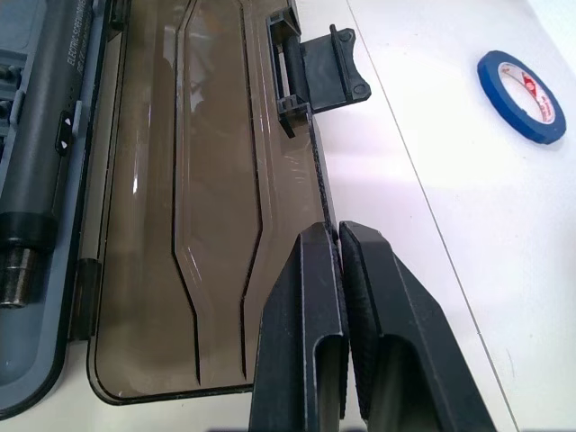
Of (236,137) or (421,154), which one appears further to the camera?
(421,154)

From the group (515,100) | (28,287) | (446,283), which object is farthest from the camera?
(515,100)

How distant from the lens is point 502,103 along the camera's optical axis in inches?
14.34

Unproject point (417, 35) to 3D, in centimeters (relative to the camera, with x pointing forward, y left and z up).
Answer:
(37.9, -14.4, 19.4)

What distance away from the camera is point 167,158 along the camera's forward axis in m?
0.151

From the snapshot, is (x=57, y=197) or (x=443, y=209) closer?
(x=57, y=197)

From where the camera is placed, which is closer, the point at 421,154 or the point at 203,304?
the point at 203,304

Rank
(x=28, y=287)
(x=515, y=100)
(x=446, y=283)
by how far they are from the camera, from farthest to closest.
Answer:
(x=515, y=100) → (x=446, y=283) → (x=28, y=287)

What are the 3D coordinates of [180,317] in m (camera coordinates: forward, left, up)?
(0.126, 0.037, -0.036)

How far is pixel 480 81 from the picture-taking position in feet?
1.260

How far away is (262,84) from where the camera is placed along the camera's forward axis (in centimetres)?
15.6

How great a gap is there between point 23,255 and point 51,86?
7.0 cm

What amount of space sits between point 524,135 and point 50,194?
1.393 ft

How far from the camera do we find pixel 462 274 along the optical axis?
255 millimetres

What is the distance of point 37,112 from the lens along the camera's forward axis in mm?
139

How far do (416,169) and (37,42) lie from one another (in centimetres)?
25.5

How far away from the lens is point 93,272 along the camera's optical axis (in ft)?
0.435

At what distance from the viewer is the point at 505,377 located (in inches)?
9.04

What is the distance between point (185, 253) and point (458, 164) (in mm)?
270

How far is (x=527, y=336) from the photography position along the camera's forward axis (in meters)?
0.257

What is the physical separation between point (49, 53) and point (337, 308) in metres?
0.164

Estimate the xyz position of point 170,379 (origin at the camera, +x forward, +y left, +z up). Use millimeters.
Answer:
(115, 37, -54)

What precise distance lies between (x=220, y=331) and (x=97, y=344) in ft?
0.147
